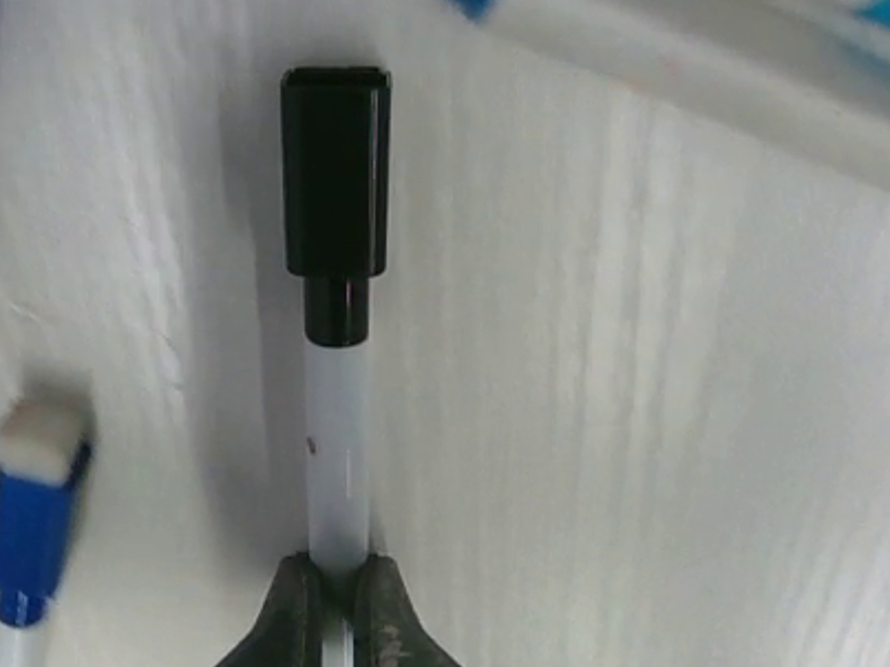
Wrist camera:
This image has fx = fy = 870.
Figure out the length of the black cap at column 334, row 107. Report lengths in mm. Just the number. 24
What does the black cap at column 334, row 107 measure across? Report lengths in mm. Just the number. 12
What depth would a depth sensor at the camera report for the blue cap at column 29, row 533? Report lengths in mm. Just the number. 130
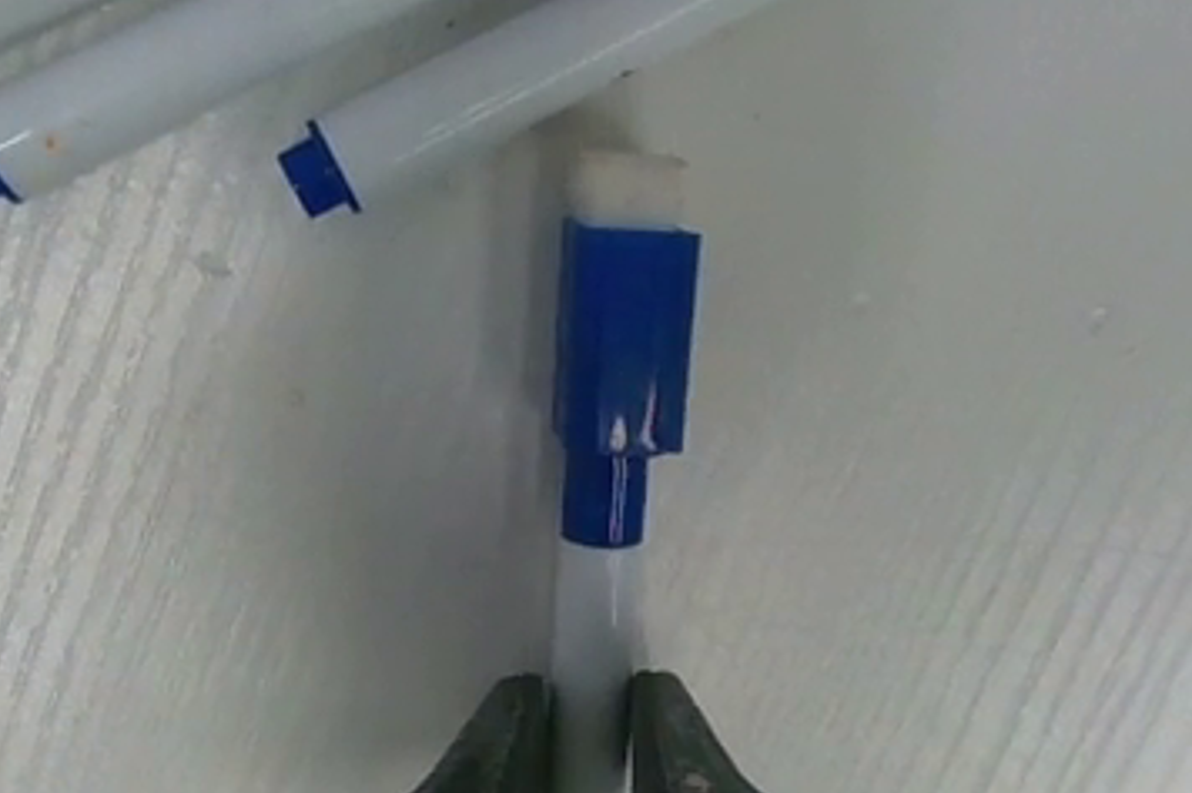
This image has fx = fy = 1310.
Figure out the length of the blue cap at column 631, row 282. Report lengths in mm. Just the number. 33
What does the blue cap at column 631, row 282 measure across? Report lengths in mm. Just the number. 14
What depth would a depth sensor at the camera report for the blue cap at column 631, row 282? Report lengths in mm. Just the number. 130
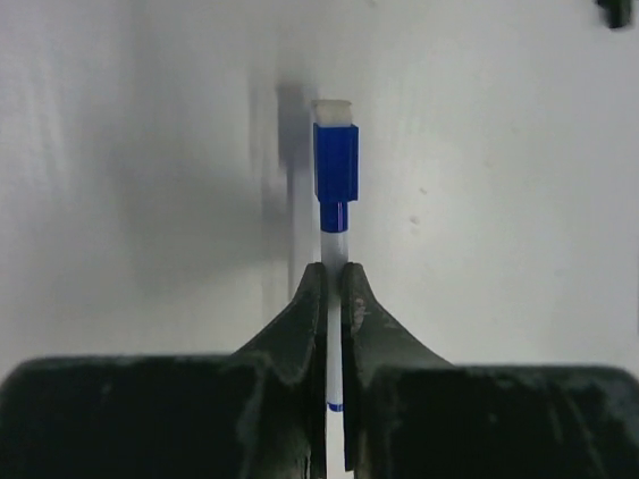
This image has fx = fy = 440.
What depth would a depth sensor at the camera report for the blue cap at column 334, row 142? Report lengths in mm. Just the number. 125
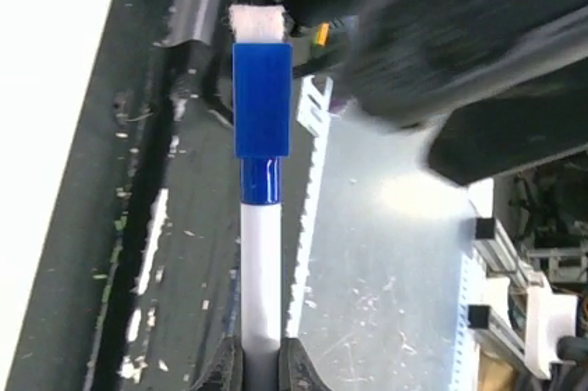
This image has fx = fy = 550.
What depth would a depth sensor at the camera report for the blue cap at column 264, row 64? Report lengths in mm. Just the number. 106
